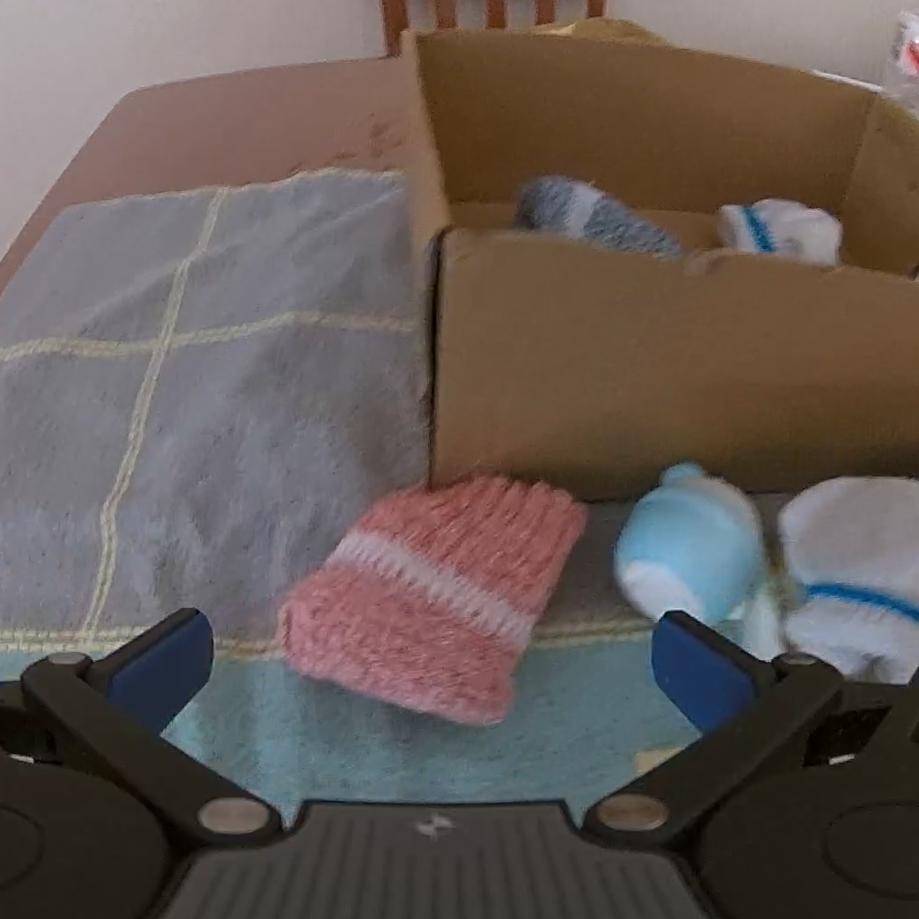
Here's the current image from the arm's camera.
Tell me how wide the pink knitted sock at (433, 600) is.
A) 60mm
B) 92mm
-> A)
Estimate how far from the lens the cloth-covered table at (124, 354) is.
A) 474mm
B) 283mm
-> B)
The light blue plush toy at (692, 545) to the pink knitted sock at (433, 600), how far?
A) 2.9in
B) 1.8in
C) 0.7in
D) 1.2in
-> A)
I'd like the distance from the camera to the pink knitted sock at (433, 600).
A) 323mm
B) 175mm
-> B)
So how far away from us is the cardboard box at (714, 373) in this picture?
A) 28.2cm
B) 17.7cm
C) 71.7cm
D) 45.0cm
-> B)
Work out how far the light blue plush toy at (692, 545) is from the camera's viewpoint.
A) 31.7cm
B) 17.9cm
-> B)
